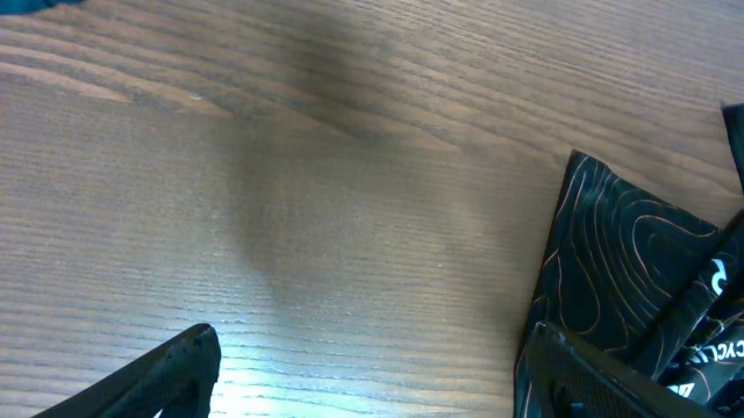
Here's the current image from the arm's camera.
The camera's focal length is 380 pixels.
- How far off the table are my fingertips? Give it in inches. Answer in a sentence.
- The tips are 6.0 inches up.
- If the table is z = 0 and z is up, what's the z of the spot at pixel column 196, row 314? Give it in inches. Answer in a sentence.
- Its height is 0.0 inches.
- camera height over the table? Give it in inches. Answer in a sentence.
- It's 9.8 inches up.
